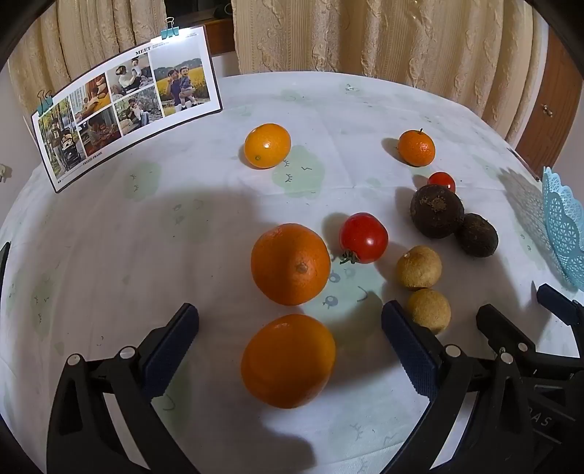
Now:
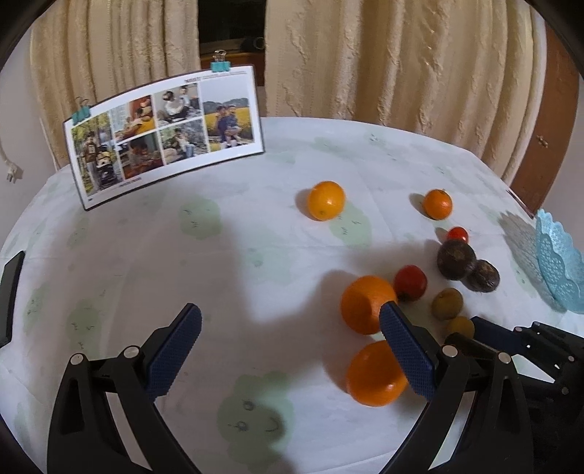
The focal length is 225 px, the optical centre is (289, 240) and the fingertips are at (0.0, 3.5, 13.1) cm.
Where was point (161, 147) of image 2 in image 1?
[117, 119]
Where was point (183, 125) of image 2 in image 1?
[137, 95]
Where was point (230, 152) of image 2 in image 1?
[185, 114]
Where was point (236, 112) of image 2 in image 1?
[189, 74]
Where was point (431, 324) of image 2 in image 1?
[396, 294]
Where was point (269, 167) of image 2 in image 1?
[222, 122]
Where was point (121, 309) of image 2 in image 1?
[67, 278]
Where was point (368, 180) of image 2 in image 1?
[331, 125]
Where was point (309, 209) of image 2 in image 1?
[245, 156]
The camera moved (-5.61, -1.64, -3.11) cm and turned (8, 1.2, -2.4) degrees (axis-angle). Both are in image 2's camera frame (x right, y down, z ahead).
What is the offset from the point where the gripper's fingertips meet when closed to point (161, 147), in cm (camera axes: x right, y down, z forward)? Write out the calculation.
In image 1: (117, 119)
Lens distortion: too large to triangulate
Depth ~ 24.8 cm
Right of the camera ~ -17.2 cm
Down from the camera ~ -12.6 cm
From the fingertips = (right, down, depth) - fingertips = (-17.2, -12.6, 24.8) - (0.0, 3.5, 13.1) = (-17.2, -16.1, 11.7) cm
If I closed now, would that point be between the fingertips? no
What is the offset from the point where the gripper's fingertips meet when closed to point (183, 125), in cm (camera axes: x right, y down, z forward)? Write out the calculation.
In image 1: (137, 95)
Lens distortion: too large to triangulate
Depth ~ 24.9 cm
Right of the camera ~ -14.2 cm
Down from the camera ~ -15.4 cm
From the fingertips = (right, down, depth) - fingertips = (-14.2, -15.4, 24.9) - (0.0, 3.5, 13.1) = (-14.2, -18.9, 11.8) cm
If I closed now, would that point be between the fingertips? no
